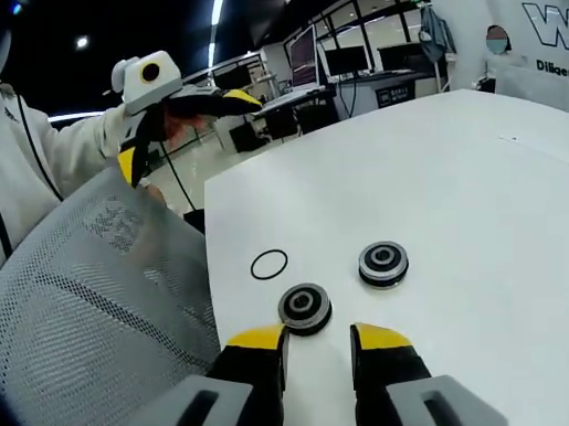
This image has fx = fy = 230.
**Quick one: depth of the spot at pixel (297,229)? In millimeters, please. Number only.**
287

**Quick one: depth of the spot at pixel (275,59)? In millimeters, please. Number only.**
4380

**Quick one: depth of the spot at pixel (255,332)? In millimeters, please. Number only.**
97

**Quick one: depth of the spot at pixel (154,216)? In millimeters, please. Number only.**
297

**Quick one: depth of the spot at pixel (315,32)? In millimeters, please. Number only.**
611

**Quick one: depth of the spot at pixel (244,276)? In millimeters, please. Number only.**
249

